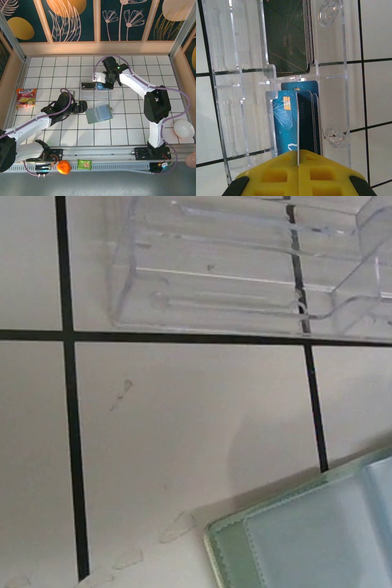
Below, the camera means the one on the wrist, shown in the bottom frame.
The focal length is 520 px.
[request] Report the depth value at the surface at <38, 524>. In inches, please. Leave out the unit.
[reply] 6.5
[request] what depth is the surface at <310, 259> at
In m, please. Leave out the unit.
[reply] 0.230
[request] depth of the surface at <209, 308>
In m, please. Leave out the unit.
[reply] 0.207
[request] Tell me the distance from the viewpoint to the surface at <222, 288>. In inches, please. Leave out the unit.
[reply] 8.3
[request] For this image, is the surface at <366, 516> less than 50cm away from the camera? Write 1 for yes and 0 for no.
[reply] 1
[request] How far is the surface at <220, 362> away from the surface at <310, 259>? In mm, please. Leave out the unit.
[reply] 68
